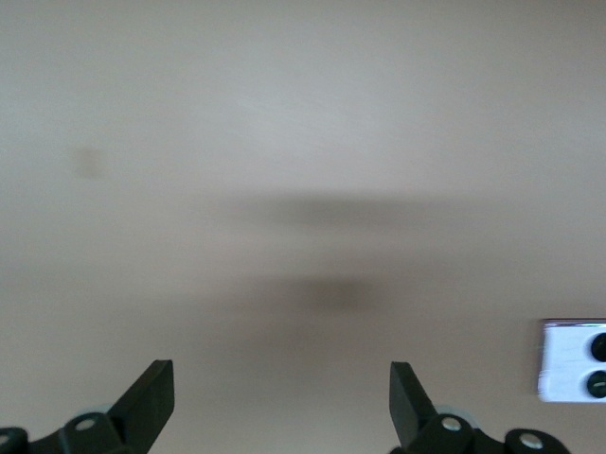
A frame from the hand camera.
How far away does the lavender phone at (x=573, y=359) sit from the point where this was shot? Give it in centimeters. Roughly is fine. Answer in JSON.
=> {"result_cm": 37}
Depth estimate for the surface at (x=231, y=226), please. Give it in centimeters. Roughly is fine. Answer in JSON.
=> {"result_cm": 36}
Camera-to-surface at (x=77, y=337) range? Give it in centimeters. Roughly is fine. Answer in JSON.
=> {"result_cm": 40}
